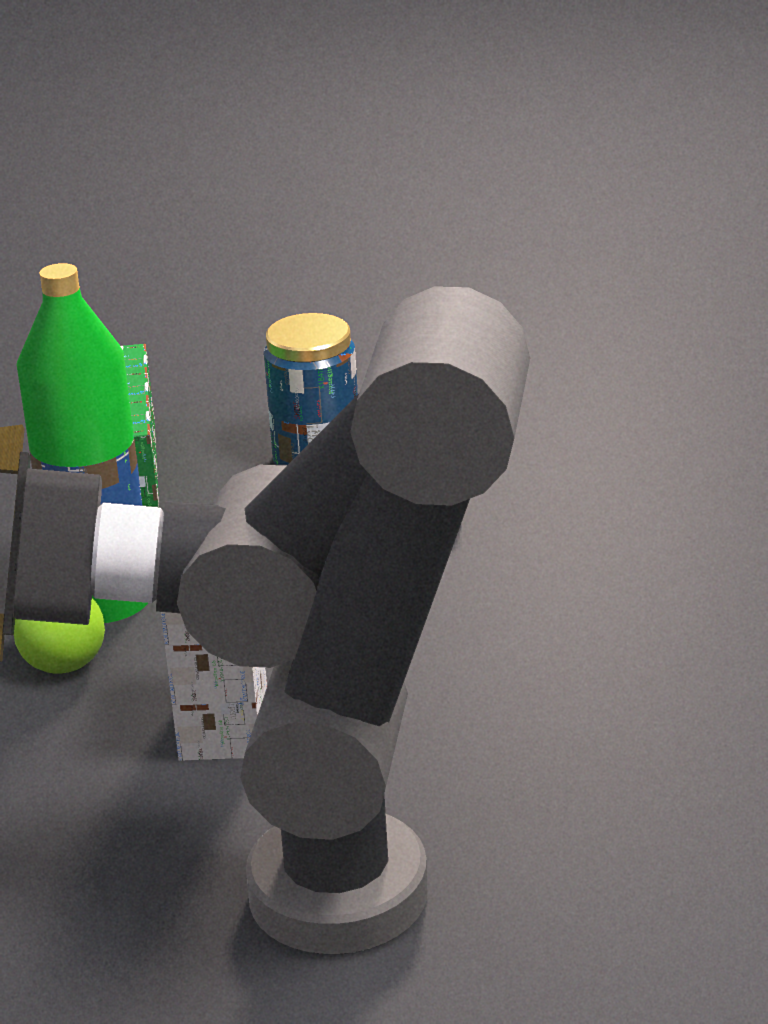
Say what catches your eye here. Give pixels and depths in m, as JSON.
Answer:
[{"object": "jar", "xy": [306, 379], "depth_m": 1.979}]

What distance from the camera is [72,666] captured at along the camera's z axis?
5.750 feet

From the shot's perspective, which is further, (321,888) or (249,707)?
(249,707)

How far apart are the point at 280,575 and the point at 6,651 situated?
1.663 feet

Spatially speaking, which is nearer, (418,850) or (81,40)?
(418,850)

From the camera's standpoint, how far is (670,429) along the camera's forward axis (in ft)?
6.854

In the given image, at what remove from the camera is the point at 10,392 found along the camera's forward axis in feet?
7.309

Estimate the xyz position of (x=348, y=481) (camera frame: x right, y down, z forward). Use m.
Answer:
(-0.022, -0.019, 1.318)

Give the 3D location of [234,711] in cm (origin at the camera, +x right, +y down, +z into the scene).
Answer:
(-11.5, 15.3, 163.8)

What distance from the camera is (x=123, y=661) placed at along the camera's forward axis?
178.6cm

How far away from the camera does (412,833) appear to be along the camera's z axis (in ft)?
4.980

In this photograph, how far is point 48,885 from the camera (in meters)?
1.542

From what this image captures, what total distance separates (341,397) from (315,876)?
64.7 centimetres

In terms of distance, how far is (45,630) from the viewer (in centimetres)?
173.3

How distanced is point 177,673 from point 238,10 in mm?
1940

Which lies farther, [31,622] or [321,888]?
[31,622]

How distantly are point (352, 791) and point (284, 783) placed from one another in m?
0.045

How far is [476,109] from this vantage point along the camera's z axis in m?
2.897
